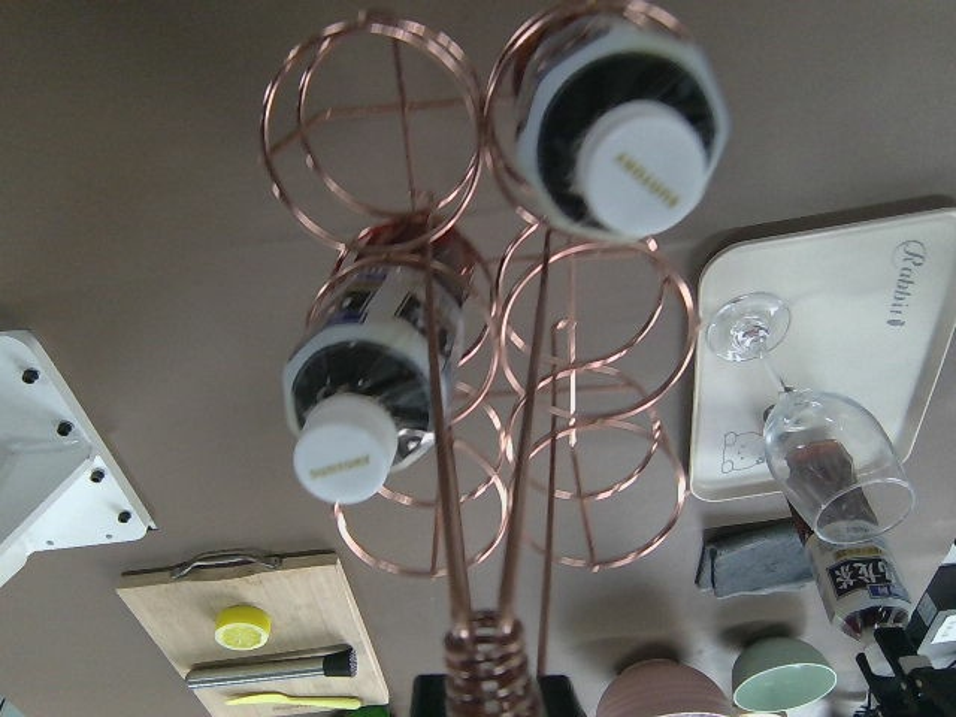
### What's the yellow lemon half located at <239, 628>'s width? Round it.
5 centimetres

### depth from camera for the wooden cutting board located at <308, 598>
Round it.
74 centimetres

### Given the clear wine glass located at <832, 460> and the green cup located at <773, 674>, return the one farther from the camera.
the green cup

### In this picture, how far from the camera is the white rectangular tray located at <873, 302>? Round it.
55 centimetres

